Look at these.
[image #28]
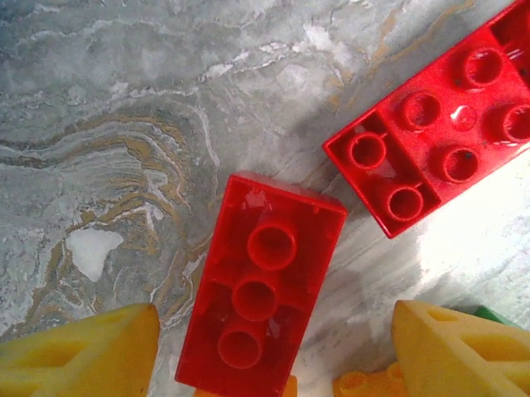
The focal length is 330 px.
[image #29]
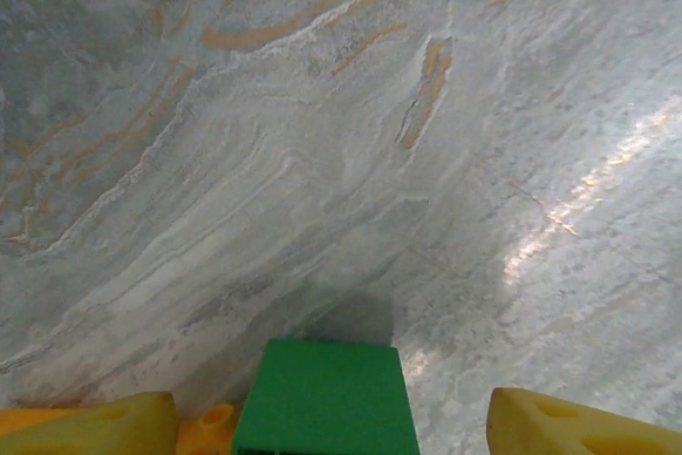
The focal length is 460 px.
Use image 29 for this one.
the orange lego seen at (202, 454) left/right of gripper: left
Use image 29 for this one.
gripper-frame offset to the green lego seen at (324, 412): left 1 mm, up 5 mm, back 4 mm
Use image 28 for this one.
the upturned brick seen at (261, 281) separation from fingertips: 14 mm
